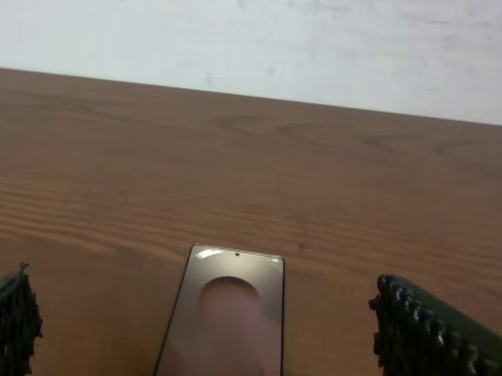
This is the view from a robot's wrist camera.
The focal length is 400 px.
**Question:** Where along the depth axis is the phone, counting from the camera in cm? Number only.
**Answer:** 26.9

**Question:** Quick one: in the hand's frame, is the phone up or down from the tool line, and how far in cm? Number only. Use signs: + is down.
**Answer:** 15.5

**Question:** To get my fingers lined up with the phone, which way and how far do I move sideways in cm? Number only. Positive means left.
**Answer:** -0.6

